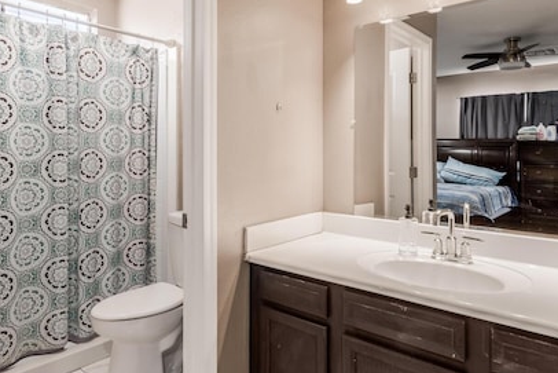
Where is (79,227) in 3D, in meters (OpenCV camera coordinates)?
(-1.24, 0.25, 2.52)

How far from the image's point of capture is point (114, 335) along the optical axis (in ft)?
6.72

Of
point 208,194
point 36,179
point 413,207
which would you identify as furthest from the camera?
point 36,179

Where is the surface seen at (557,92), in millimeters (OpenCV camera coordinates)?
(1072, -363, 1518)

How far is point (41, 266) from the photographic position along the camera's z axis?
7.70 feet

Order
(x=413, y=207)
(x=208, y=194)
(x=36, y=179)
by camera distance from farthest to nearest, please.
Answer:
(x=36, y=179)
(x=413, y=207)
(x=208, y=194)

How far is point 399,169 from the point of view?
199cm

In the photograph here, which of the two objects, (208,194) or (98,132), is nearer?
(208,194)

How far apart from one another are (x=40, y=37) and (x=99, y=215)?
1115 millimetres

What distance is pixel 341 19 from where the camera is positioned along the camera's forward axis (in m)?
2.07

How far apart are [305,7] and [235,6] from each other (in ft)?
1.68

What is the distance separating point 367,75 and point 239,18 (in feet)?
2.40

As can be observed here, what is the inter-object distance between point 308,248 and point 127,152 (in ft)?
4.91

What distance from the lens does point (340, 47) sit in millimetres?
2096

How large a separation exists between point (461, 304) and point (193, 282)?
0.99 meters

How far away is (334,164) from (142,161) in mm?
1367

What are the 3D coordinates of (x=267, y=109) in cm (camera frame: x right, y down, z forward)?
(-6, -37, 187)

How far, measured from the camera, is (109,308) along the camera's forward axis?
2.14 meters

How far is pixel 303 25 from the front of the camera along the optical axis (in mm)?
2032

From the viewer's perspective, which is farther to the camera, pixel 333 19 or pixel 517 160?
pixel 333 19

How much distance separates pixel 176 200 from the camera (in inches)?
109

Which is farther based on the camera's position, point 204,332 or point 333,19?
point 333,19

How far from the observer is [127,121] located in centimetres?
266
